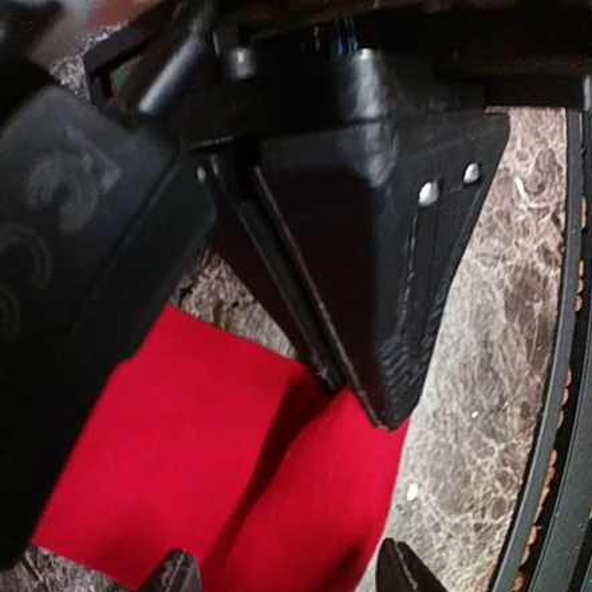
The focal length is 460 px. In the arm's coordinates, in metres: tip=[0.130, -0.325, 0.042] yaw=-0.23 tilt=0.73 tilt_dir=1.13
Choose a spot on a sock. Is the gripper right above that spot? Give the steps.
Sock: at (263, 469)
Where the gripper would land: (281, 555)
Gap right in the image ≈ -0.002 m
Gap up in the image ≈ 0.020 m
Image right, in the arm's axes = (cos(yaw), sin(yaw)) = (cos(-0.23), sin(-0.23)) = (0.974, -0.228)
Image up, in the arm's axes = (-sin(yaw), cos(yaw)) = (0.228, 0.974)
Move = gap right * image right + gap up * image up = -0.002 * (0.974, -0.228) + 0.020 * (0.228, 0.974) = (0.003, 0.020) m
Target = tip + move = (0.130, -0.325) + (0.003, 0.020) = (0.133, -0.305) m
Length of the move = sqrt(0.003^2 + 0.020^2) = 0.02022 m
Lined up (within 0.02 m)? 0.02022 >= 0.02, so no
